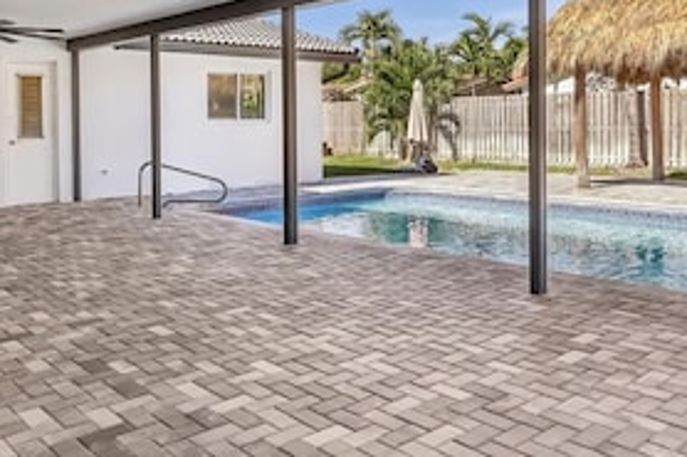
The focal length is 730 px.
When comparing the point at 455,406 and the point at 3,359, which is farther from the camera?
the point at 3,359

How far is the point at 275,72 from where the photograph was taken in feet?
45.2

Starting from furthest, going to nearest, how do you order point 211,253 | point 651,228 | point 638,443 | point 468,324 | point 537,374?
point 651,228, point 211,253, point 468,324, point 537,374, point 638,443

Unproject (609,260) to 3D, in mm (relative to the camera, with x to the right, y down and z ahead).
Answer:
(2865, 315, 7875)

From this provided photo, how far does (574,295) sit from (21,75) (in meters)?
9.55

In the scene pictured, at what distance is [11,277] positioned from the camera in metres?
6.41

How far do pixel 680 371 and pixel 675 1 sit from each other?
7.86 meters

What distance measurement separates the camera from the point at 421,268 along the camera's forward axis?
647 cm

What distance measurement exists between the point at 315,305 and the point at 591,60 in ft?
24.4

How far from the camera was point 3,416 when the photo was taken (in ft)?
11.6

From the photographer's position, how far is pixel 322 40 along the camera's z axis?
47.9ft

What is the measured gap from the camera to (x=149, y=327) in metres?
4.89

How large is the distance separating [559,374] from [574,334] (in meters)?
0.71

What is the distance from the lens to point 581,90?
12179 millimetres

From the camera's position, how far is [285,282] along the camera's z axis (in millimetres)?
6071

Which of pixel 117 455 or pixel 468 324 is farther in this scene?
pixel 468 324

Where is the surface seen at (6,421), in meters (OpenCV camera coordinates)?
(-1.49, 0.83, 3.48)

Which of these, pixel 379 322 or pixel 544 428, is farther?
pixel 379 322

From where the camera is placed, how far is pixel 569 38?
11.1m

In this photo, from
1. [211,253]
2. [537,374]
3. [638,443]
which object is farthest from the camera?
[211,253]

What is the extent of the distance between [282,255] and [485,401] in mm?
3912

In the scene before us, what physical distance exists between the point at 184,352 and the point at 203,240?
3837 mm

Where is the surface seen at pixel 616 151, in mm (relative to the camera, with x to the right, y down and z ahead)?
(5517, -1577, 14461)
